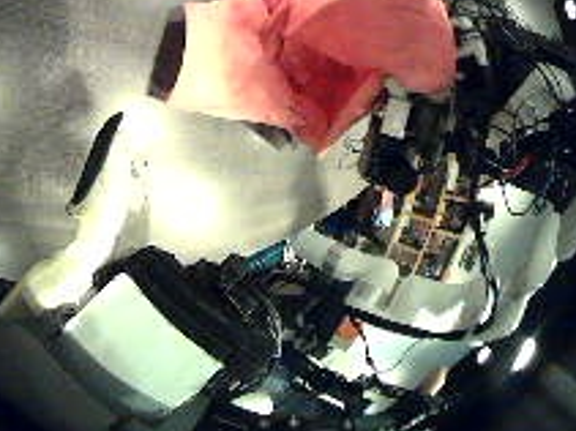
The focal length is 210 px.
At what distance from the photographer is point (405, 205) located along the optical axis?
7.664ft

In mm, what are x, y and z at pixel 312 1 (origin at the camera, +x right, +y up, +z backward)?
(47, 243, -157)

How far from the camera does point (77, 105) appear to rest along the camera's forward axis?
0.11 meters

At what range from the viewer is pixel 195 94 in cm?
14.1

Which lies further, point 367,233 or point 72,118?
point 367,233

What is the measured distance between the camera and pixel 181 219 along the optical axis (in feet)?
0.88

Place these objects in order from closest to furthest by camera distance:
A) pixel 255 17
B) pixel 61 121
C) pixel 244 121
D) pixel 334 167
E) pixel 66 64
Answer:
pixel 66 64
pixel 61 121
pixel 255 17
pixel 244 121
pixel 334 167

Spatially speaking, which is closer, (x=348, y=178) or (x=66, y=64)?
(x=66, y=64)

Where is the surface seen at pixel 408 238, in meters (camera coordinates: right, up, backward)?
(1.416, -0.394, -2.488)

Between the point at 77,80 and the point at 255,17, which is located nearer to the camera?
the point at 77,80

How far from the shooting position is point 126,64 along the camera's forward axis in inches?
4.80

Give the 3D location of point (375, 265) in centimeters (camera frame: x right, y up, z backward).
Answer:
(22.9, -14.8, -57.5)

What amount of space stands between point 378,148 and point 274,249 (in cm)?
51.3

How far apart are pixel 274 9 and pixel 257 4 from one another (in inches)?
1.18

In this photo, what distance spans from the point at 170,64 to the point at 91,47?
0.09 metres

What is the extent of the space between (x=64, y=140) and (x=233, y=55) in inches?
7.74

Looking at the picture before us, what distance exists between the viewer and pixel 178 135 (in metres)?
0.21

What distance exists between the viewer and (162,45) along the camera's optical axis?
0.13 meters

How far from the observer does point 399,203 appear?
2583mm

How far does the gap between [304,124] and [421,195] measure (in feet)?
8.34

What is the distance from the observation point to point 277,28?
178 millimetres

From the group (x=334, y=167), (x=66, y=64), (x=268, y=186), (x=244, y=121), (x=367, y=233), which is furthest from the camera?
(x=367, y=233)

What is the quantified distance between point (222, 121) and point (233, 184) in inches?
3.92
